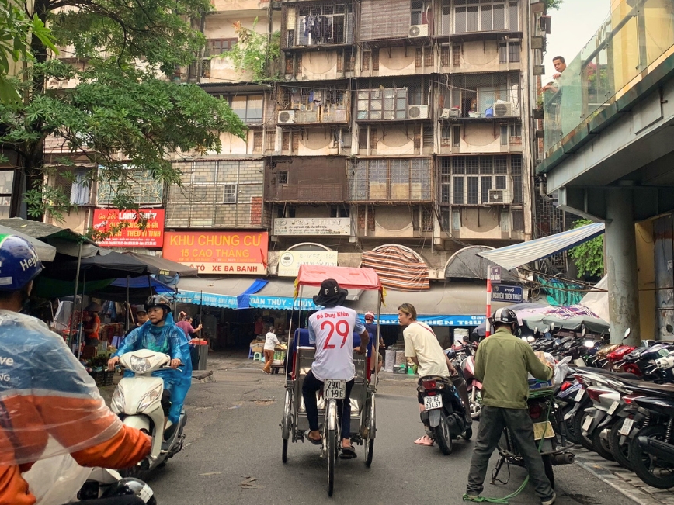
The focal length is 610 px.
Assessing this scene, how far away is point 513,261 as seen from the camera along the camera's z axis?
13894 millimetres

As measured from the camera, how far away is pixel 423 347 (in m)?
7.04

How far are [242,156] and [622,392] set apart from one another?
22.4 m

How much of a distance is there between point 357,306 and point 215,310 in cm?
783

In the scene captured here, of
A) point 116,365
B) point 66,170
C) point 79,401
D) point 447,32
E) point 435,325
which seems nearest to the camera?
point 79,401

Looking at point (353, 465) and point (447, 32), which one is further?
point (447, 32)

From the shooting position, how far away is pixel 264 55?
27222mm

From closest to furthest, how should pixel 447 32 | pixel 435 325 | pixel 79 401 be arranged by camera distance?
pixel 79 401 → pixel 435 325 → pixel 447 32

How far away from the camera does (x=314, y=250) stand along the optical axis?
25457 millimetres

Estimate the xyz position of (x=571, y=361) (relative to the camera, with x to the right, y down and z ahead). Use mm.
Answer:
(3464, 1615, 9056)

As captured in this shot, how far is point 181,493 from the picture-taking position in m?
5.07

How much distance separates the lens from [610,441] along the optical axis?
606cm

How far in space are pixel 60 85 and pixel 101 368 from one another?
5.59 metres

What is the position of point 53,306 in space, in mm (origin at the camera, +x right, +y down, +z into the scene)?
(-6943, 1313, 15092)

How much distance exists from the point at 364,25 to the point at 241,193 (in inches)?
352

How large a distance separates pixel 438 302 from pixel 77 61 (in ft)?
46.8

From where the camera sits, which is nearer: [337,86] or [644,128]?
[644,128]

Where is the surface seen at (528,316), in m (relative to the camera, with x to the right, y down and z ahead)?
(4.52, 1.52, 14.48)

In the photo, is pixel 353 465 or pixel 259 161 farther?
pixel 259 161

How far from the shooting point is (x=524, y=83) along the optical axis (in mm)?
25212

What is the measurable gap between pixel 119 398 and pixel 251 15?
26.6 metres

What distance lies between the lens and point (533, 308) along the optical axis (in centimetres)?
1503

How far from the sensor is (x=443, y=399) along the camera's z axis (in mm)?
6994
